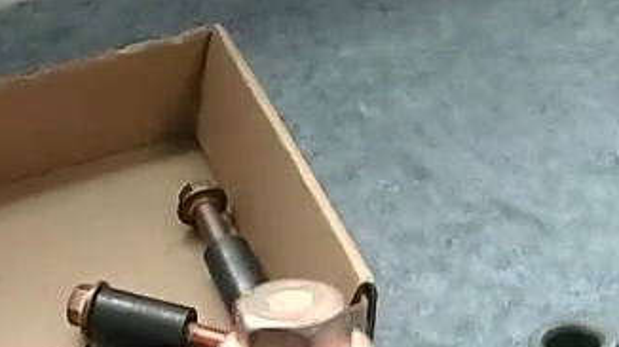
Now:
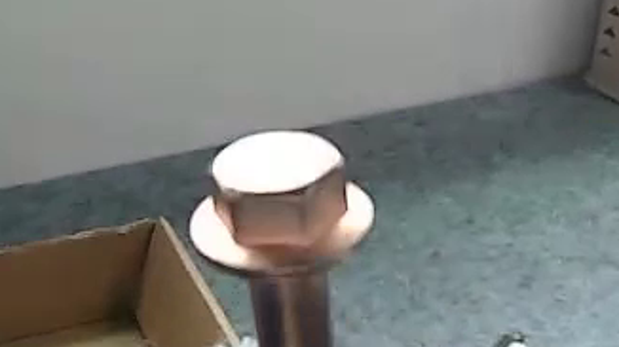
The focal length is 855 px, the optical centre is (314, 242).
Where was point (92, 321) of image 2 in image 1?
[151, 142]
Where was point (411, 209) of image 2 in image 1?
[494, 4]
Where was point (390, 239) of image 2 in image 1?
[472, 41]
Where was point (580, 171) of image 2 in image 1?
out of view
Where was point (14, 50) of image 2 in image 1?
out of view
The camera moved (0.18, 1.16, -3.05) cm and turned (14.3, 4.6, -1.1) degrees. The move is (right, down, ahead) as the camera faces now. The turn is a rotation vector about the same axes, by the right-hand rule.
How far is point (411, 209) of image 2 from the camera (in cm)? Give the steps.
In image 1: (494, 4)
Lens distortion: small
Without the rotation = (494, 4) rotated by (-14.3, -4.6, 1.1) degrees = (420, 228)
Parallax in y = 228 − 209 = 19 px
Pixels from centre = 228 − 242 = -14 px
Depth = (focal length × move down − pixels from centre × move ahead) / parallax = (855 × 1.16 − (-14) × (-3.05)) / 19 = (991.8 − 42.7) / 19 = 949.1 / 19 = 50.0 cm
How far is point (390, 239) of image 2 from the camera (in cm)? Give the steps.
In image 1: (472, 41)
Lens distortion: small
Without the rotation = (472, 41) rotated by (-14.3, -4.6, 1.1) degrees = (400, 261)
Parallax in y = 261 − 239 = 22 px
Pixels from centre = 261 − 242 = 19 px
Depth = (focal length × move down − pixels from centre × move ahead) / parallax = (855 × 1.16 − 19 × (-3.05)) / 22 = (991.8 − (-57.95)) / 22 = 1049.75 / 22 = 47.7 cm
